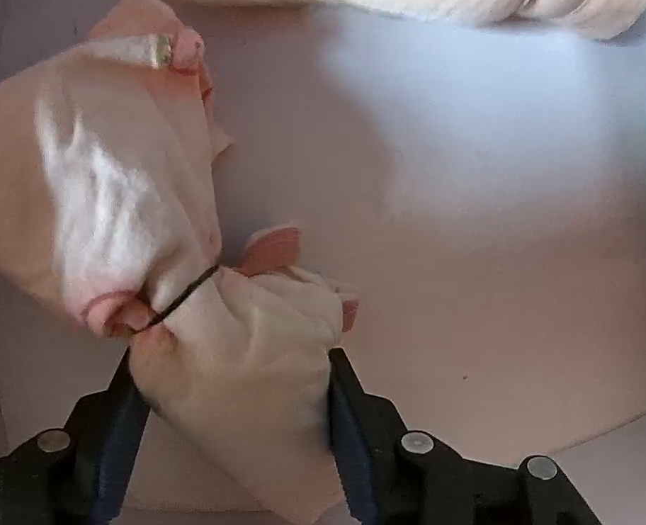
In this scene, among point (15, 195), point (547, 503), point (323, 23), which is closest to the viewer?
point (547, 503)

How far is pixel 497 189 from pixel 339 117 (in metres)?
0.085

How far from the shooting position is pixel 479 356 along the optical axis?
204 millimetres

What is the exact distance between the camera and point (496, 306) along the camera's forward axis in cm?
20.4

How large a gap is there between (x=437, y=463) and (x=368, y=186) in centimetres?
12.6

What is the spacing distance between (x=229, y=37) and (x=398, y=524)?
0.591ft

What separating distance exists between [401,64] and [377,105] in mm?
26

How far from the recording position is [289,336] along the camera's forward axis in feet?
0.362

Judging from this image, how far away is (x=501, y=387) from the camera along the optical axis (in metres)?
0.210

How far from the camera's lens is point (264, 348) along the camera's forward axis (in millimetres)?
107

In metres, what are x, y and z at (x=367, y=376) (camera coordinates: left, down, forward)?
(-0.021, 0.050, 0.189)

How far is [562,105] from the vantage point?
0.685ft

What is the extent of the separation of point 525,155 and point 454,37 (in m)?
0.068

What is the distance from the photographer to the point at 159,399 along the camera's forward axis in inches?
3.95

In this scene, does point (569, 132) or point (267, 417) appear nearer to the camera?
point (267, 417)

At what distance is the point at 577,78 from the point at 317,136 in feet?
0.559

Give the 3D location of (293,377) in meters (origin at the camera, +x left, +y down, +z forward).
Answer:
(0.007, 0.029, 0.108)

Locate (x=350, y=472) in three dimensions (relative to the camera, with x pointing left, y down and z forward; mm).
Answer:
(-8, 47, 91)

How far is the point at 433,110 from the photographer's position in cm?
18.9

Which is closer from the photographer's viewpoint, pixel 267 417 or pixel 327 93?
pixel 267 417

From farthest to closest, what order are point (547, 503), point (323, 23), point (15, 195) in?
point (323, 23), point (15, 195), point (547, 503)

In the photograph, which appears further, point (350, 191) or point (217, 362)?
point (350, 191)

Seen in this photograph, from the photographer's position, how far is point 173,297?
10.3cm
